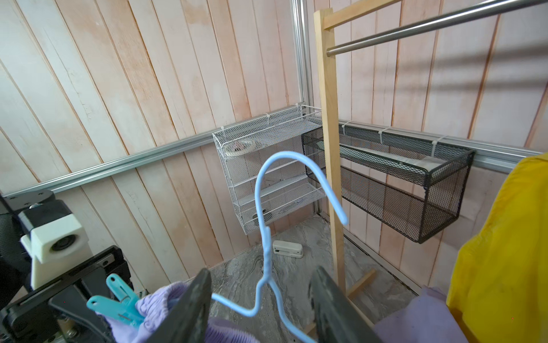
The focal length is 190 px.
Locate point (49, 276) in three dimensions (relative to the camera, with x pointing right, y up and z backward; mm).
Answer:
(-214, -100, -191)

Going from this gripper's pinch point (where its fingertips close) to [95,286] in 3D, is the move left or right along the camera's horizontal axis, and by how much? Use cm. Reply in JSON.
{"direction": "left", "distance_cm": 17.5}

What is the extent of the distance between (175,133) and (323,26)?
474 millimetres

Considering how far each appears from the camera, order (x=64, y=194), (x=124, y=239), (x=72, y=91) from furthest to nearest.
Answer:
(x=124, y=239)
(x=64, y=194)
(x=72, y=91)

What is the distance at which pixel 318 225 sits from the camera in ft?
2.526

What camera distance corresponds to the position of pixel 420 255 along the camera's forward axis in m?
0.509

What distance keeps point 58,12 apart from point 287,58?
57.3 cm

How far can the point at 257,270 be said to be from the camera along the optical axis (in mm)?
652

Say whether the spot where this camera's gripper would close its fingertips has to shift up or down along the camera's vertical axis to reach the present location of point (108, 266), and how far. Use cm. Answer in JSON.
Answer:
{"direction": "down", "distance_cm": 6.0}

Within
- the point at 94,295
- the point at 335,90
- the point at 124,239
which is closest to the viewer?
the point at 94,295

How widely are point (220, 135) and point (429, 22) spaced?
49.2cm

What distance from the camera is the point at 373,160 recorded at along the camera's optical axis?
1.250 feet

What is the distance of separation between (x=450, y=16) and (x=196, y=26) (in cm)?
55.0

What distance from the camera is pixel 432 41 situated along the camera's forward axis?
356mm

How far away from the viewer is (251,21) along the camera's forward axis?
1.851 ft

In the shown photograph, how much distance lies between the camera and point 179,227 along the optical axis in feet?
2.160

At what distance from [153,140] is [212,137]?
16.6 cm

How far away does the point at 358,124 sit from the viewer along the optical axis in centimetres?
52.7

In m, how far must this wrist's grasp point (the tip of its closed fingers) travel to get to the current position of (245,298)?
0.578

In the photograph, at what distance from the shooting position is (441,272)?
472 mm

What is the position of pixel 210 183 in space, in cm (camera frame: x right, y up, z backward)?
(-18.1, -4.7, -65.5)

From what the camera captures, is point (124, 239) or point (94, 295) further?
point (124, 239)

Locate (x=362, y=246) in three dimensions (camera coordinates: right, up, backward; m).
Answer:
(0.338, -0.245, -0.646)

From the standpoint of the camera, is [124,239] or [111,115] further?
[124,239]

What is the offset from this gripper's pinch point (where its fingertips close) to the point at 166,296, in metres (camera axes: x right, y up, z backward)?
(-0.093, -0.063, -0.089)

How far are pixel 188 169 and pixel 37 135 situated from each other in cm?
34.8

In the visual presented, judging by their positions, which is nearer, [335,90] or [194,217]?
[335,90]
